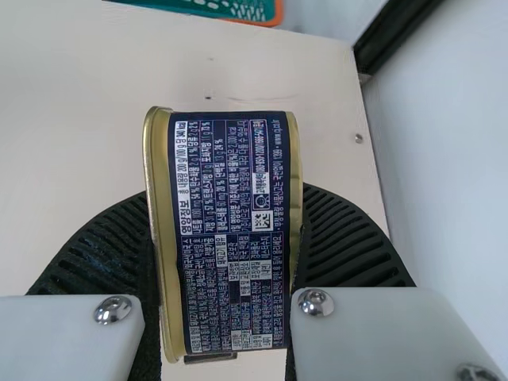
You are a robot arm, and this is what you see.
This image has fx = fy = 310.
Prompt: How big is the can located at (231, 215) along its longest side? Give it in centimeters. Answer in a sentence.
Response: Judging from the image, the can located at (231, 215) is about 7.6 centimeters long.

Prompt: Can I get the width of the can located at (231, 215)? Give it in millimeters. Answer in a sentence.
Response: The real-world width of the can located at (231, 215) is close to 44 millimeters.

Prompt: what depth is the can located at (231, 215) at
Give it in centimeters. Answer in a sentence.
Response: The can located at (231, 215) lies at roughly 9.2 centimeters from the camera.

